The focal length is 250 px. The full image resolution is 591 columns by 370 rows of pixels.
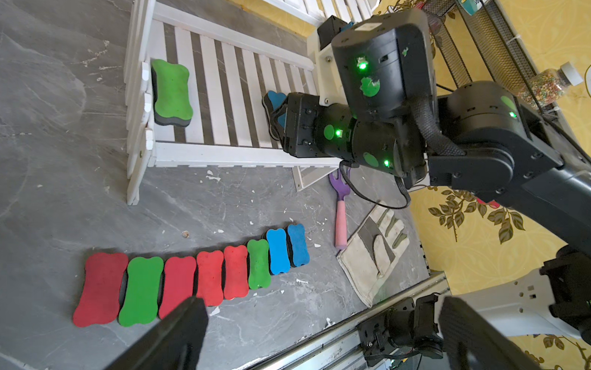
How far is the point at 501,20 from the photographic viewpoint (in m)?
0.574

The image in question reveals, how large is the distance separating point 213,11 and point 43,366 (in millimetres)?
619

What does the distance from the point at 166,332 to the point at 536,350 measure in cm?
90.7

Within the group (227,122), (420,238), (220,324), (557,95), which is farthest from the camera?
(420,238)

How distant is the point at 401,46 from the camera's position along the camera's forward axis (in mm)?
162

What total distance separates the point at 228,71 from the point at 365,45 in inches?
10.32

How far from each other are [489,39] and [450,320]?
29.93 inches

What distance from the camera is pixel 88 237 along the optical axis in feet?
1.103

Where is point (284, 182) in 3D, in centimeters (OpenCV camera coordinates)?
(-2.0, -0.6, 52.8)

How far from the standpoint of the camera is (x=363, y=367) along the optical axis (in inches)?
19.02

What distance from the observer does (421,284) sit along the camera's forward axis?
66.9 cm

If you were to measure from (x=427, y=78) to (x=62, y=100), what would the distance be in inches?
17.84

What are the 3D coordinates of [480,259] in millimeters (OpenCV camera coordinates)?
(522, 197, 667)

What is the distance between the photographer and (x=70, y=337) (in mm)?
303

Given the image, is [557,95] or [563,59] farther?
[563,59]

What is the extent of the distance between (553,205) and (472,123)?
0.310ft

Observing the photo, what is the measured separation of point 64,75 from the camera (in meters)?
0.373

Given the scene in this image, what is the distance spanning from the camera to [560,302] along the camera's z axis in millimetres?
260

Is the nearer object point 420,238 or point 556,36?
point 556,36

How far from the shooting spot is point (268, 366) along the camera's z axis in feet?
1.304

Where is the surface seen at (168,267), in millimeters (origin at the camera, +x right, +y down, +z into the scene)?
(-165, 101, 355)

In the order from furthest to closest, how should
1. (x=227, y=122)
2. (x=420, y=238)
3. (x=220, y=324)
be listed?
(x=420, y=238), (x=220, y=324), (x=227, y=122)
